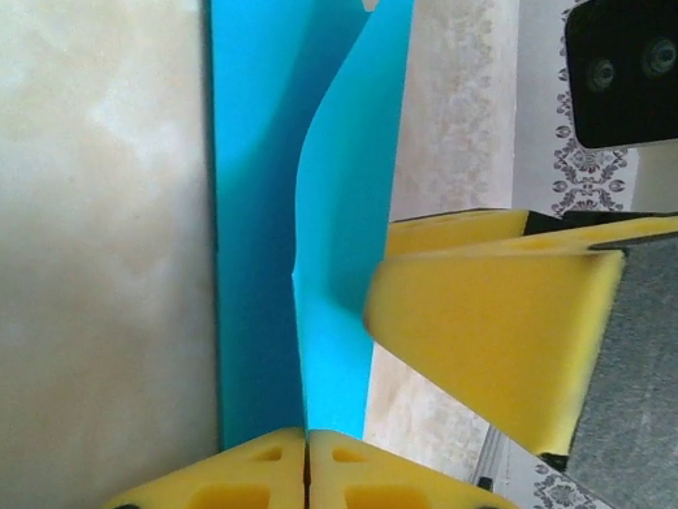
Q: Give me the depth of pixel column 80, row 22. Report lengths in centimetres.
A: about 6.3 cm
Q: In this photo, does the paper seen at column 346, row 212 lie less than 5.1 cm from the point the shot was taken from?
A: nope
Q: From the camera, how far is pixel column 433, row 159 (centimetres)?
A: about 23.6 cm
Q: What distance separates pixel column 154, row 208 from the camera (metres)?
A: about 0.077 m
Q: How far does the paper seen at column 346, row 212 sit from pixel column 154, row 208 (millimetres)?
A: about 41 mm
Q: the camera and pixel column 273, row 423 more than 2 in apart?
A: yep
